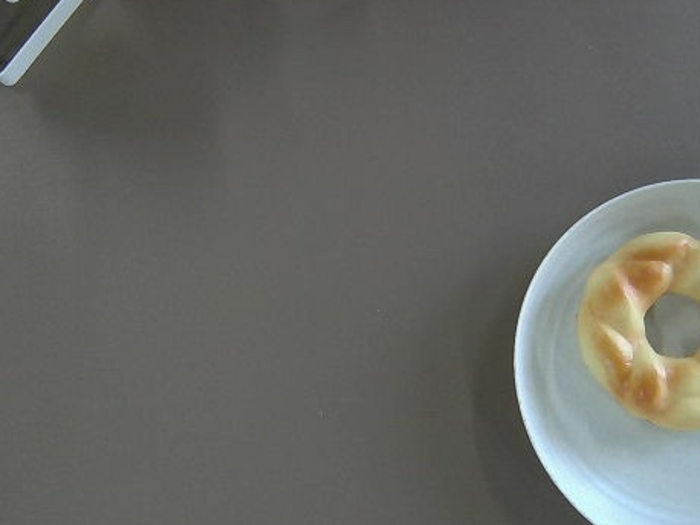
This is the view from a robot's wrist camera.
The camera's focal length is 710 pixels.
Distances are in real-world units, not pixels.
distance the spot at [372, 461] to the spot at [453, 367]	6.7 centimeters
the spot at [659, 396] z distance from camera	34.8 centimeters
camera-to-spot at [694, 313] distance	37.5 centimeters
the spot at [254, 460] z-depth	38.7 centimeters
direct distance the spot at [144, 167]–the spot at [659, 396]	31.1 centimeters
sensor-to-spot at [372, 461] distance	38.2 centimeters
